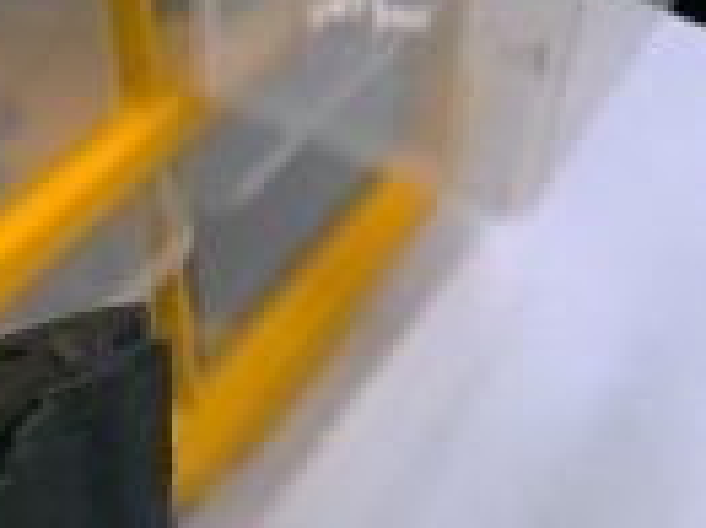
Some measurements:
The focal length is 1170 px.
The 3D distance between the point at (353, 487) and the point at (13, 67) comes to 15.4 cm.
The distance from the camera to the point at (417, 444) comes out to 33.3 cm.
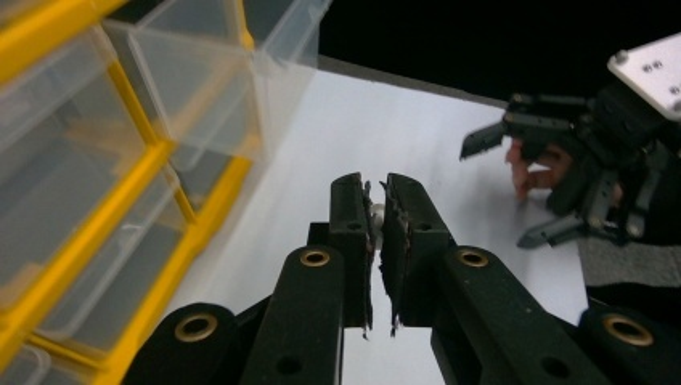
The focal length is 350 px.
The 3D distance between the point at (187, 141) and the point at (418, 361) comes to 23.5 cm.
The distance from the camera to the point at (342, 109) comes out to 44.4 cm.
